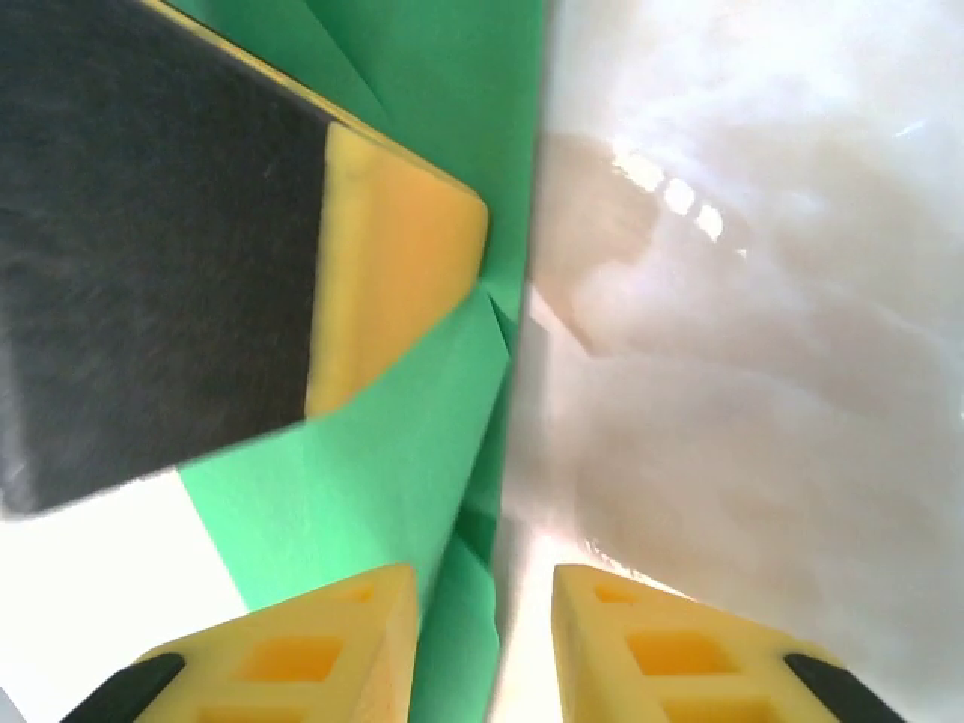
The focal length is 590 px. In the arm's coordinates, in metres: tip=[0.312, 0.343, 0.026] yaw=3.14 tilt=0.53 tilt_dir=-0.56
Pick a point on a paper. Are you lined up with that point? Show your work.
Paper: at (437, 437)
Where the gripper would land: (528, 545)
Offset right in the image ~ -0.018 m
Offset up in the image ~ 0.019 m
Image right, in the arm's axes = (cos(yaw), sin(yaw)) = (cos(3.14), sin(3.14)) = (-1.000, 0.002)
Image up, in the arm's axes = (-sin(yaw), cos(yaw)) = (-0.002, -1.000)
Move = offset right * image right + offset up * image up = -0.018 * (-1.000, 0.002) + 0.019 * (-0.002, -1.000) = (0.018, -0.019) m
Goal = tip + move = (0.312, 0.343) + (0.018, -0.019) = (0.330, 0.324) m
Length of the move = sqrt(0.018**2 + (-0.019)**2) = 0.026 m
Lined up (within 0.02 m)? 0.026 >= 0.02, so no
